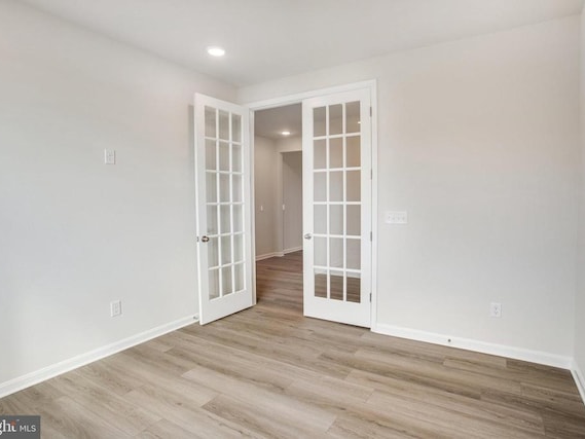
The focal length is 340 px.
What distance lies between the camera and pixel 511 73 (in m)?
2.64

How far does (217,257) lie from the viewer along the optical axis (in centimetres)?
374

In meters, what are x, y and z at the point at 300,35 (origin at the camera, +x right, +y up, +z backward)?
(0.07, 1.51, -2.79)

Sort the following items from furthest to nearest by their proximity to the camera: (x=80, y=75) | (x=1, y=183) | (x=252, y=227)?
(x=252, y=227)
(x=80, y=75)
(x=1, y=183)

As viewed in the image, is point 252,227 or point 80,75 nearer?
point 80,75

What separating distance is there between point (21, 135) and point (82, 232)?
79cm

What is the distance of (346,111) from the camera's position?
11.2 feet

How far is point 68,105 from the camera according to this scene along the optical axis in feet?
8.49

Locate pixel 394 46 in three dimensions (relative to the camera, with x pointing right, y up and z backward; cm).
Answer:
(90, 152, -299)

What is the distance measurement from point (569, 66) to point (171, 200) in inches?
137

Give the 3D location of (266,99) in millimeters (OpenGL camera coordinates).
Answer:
(-294, 1382, -3932)

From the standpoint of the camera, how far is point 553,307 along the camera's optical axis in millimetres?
2564

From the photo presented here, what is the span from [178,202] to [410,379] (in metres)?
2.61

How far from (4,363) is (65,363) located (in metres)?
0.38

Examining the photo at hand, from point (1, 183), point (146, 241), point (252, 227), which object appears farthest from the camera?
point (252, 227)

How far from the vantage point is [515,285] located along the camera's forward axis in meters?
2.68

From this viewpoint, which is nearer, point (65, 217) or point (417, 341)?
point (65, 217)

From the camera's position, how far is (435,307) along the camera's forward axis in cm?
303

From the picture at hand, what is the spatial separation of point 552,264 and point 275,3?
2776 mm

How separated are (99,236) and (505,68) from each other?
351 centimetres

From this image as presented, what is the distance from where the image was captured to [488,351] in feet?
9.18

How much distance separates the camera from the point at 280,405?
7.03 feet

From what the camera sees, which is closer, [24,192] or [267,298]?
[24,192]
